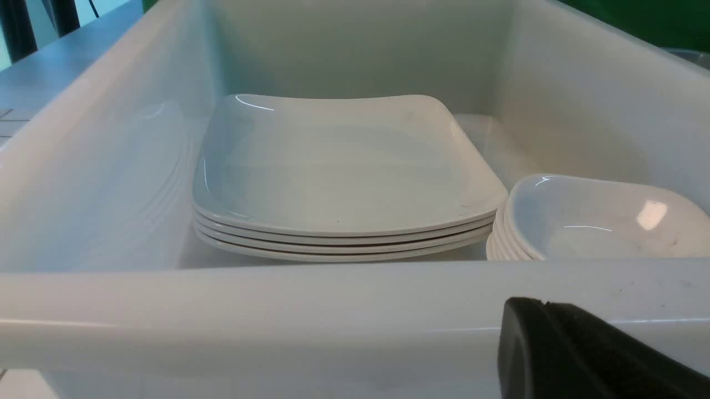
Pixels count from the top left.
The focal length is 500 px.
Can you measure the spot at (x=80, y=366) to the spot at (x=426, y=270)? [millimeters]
97 millimeters
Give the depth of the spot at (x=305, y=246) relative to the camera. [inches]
12.8 inches
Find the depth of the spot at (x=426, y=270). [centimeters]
14.7 centimeters
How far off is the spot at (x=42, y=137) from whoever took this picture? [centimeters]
21.3 centimeters
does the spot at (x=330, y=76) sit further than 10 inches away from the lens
yes
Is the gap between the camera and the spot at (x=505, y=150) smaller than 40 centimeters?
no
